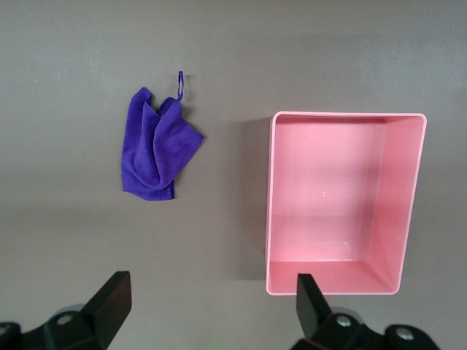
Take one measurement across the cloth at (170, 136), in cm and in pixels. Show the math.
Actual size ≈ 14.1 cm
Edges: (125, 129), (200, 141)
Size in the image = √((200 - 125)² + (141 - 129)²) = 76 px
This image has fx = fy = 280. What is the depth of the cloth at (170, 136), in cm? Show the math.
Depth = focal length · actual size / size in the image = 280 · 14.1 / 76 = 51.9 cm
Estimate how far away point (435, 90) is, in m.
0.523
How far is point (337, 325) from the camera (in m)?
0.101
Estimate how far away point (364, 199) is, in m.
0.567
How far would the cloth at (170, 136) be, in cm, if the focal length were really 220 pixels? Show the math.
Depth = focal length · actual size / size in the image = 220 · 14.1 / 76 = 40.8 cm
